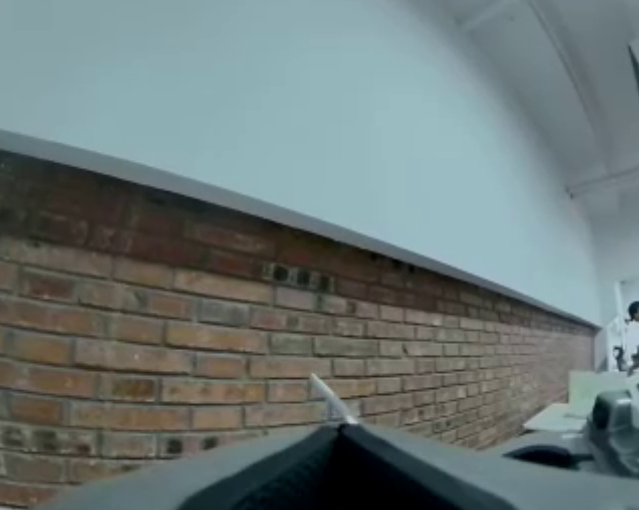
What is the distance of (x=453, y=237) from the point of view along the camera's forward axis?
1019 mm

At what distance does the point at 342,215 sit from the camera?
73.1cm

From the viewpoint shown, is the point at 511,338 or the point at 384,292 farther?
the point at 511,338

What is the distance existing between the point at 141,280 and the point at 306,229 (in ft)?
1.293

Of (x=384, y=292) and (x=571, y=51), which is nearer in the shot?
(x=384, y=292)

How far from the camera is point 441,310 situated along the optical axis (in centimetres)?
113.9

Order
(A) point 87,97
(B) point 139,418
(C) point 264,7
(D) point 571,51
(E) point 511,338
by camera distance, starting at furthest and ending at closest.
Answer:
(D) point 571,51, (E) point 511,338, (C) point 264,7, (B) point 139,418, (A) point 87,97

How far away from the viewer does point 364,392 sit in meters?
0.840

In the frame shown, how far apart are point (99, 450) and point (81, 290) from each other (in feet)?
1.031

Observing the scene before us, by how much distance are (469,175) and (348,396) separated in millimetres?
1023

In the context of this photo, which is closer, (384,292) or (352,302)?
(352,302)

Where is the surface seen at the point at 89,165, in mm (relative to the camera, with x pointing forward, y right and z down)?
(488, -425, -172)

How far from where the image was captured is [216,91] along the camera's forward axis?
23.42 inches

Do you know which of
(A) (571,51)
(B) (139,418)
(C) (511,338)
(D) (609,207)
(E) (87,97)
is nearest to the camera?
(E) (87,97)

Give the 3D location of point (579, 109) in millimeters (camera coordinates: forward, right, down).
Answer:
(2164, 2400, -1437)

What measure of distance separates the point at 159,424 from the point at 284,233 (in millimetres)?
535

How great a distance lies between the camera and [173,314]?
23.74 inches

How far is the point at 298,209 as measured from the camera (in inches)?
25.98

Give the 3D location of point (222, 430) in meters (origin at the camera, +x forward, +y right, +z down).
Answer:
(0.596, -0.222, 0.386)

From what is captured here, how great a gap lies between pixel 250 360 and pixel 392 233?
0.501 metres

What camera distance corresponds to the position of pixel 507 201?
1449mm

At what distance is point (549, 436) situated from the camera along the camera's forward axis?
0.152 m

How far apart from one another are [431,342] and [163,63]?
3.796 feet
